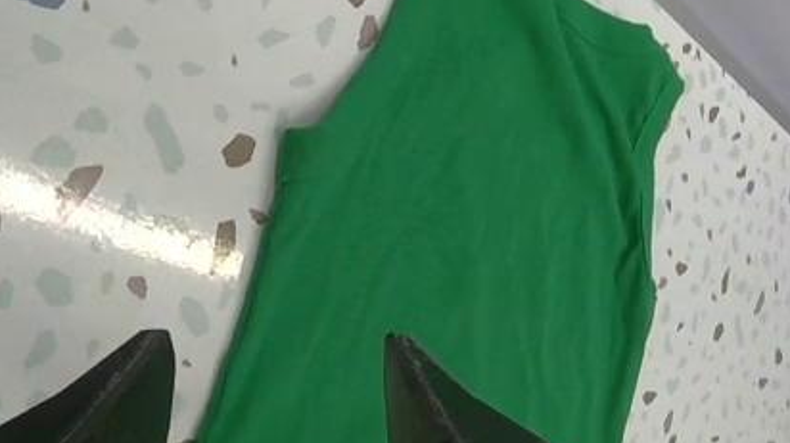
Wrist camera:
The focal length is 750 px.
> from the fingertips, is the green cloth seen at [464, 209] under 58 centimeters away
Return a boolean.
true
